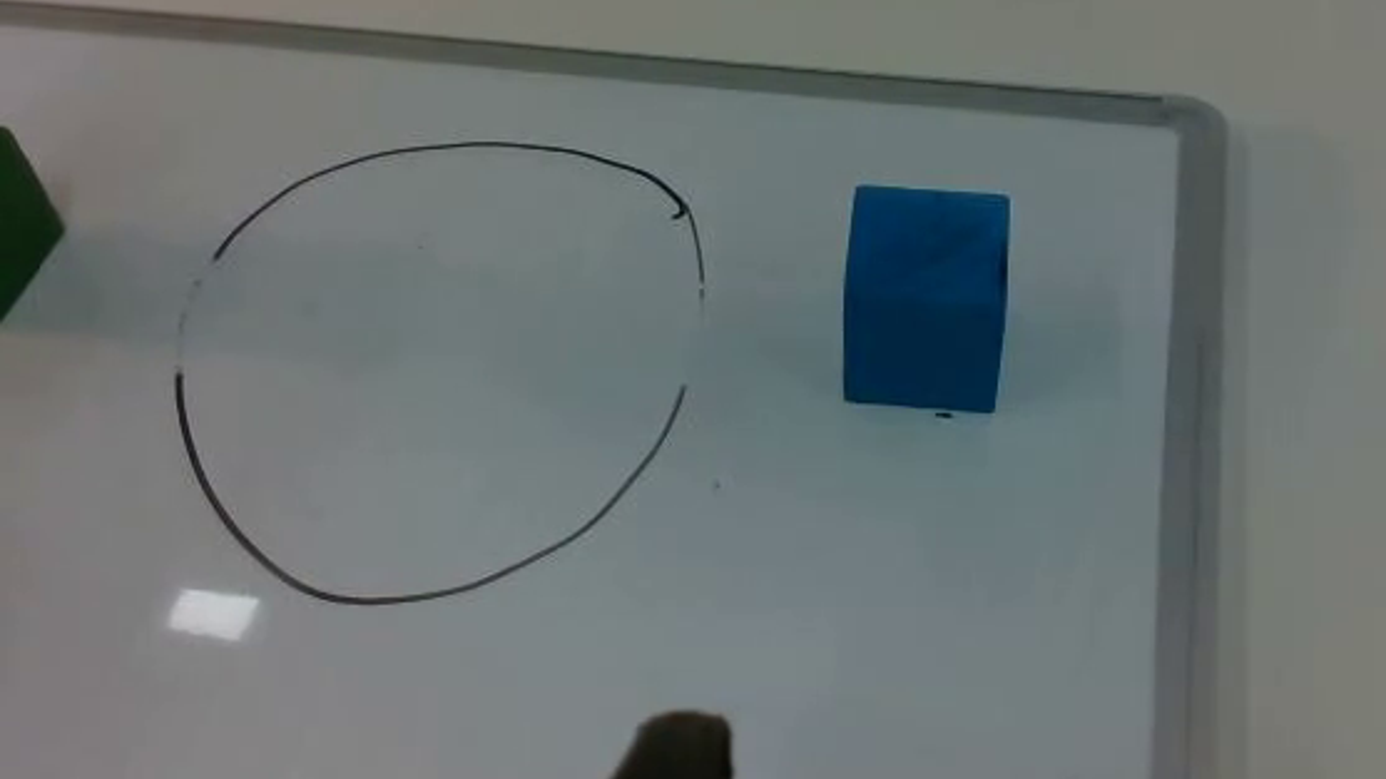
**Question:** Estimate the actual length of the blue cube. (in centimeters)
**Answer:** 6.7

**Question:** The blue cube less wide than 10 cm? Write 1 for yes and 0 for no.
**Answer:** 1

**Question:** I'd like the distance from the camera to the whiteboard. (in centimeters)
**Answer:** 43.3

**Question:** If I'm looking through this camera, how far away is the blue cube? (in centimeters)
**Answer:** 45.3

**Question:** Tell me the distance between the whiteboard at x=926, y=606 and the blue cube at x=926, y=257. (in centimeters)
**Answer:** 10.4

